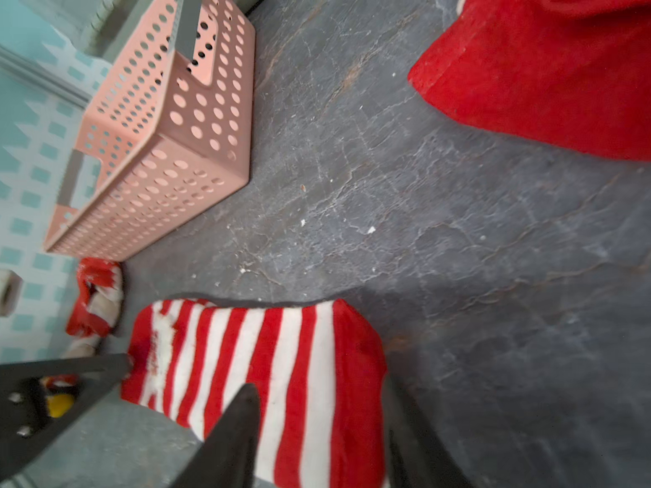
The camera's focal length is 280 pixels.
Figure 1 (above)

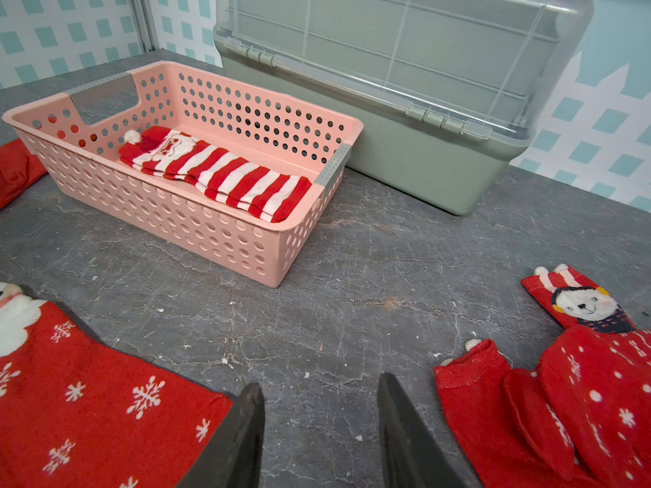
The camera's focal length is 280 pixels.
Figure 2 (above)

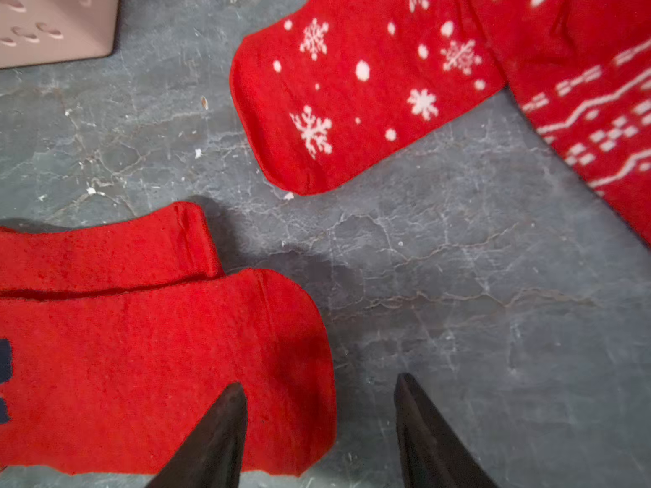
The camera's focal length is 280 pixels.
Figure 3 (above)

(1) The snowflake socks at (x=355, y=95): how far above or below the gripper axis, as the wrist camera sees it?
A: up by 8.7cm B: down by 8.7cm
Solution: A
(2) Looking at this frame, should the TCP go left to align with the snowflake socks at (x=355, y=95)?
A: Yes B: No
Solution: B
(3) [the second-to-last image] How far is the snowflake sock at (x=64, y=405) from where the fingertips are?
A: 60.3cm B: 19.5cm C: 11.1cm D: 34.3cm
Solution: B
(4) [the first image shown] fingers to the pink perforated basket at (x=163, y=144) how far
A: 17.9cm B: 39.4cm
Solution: A
